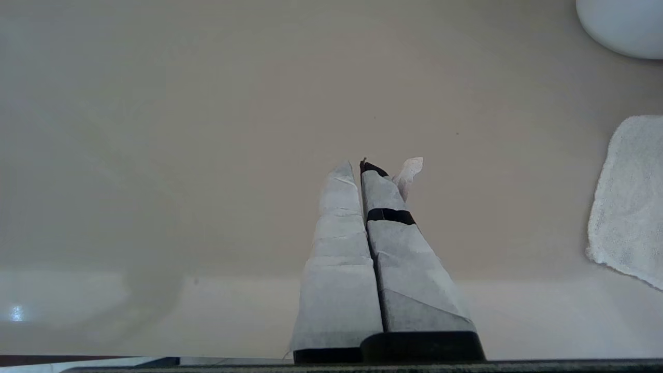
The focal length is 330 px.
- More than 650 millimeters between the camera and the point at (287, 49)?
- nope
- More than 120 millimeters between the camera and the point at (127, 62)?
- yep
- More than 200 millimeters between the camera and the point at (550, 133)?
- yep
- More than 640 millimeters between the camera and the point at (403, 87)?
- nope
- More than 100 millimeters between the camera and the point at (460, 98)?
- yep
